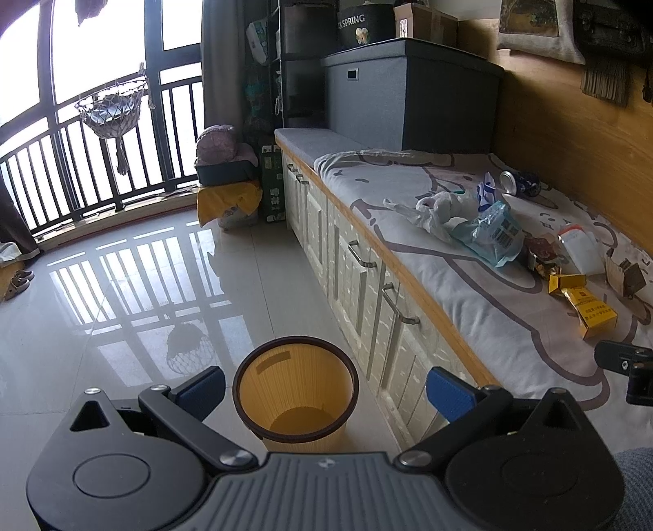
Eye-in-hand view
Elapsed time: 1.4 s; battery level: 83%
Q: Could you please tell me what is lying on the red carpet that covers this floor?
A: The floor isn't covered by a red carpet; it has shiny, pale tiles.
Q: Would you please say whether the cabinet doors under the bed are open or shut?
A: They are shut.
Q: Which of the spot at pixel [491, 152] and the spot at pixel [498, 220] is at the greater distance from the camera?
A: spot at pixel [491, 152]
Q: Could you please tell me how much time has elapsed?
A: 1.4 s
Q: What's the distance to the spot at pixel [281, 216] from the camera position? Give it in centimetres.
A: 164.9
Q: What depth would a depth sensor at the camera report for the balcony railing @ [82, 163]? Give it in centimetres.
A: 151.3
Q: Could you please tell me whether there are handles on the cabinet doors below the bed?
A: Yes, the cabinet doors have dark metal handles.
